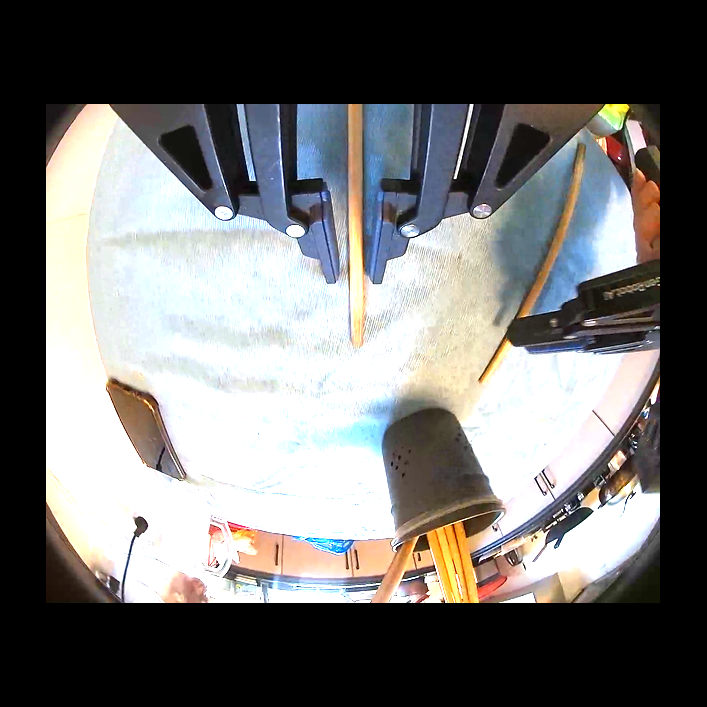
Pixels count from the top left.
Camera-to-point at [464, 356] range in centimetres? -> 16.0 centimetres
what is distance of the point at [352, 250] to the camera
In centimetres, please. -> 11.9 centimetres
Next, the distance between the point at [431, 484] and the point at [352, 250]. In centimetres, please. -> 14.6 centimetres
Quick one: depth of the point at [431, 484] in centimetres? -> 12.1 centimetres
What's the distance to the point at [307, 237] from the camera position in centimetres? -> 8.5 centimetres
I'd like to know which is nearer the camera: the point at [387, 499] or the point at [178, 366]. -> the point at [178, 366]
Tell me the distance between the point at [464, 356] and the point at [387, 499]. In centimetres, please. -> 22.0 centimetres
